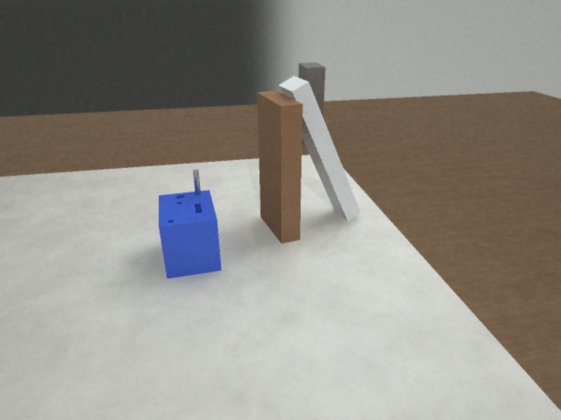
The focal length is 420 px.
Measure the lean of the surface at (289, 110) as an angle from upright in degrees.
0 degrees
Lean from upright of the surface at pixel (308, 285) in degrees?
90 degrees
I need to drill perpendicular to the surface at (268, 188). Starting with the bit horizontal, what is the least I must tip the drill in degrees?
0 degrees
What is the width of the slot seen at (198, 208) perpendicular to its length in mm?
8 mm
